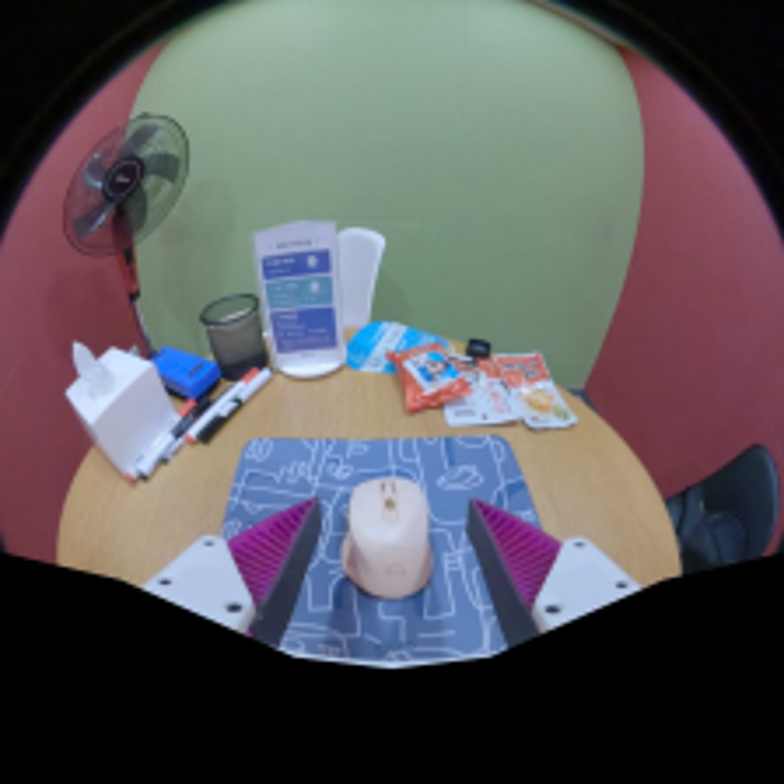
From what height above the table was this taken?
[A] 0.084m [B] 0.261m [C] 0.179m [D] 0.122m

B

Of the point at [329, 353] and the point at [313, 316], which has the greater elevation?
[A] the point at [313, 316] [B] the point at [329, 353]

A

